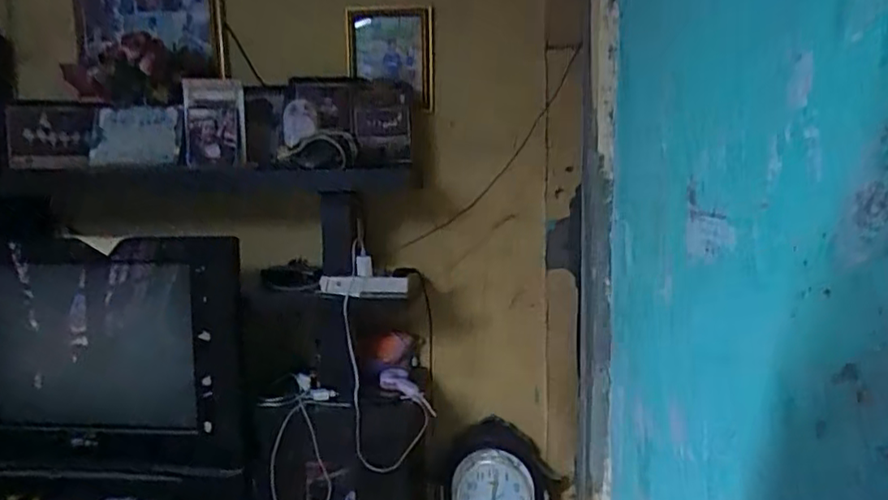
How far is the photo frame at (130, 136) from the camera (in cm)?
152.9
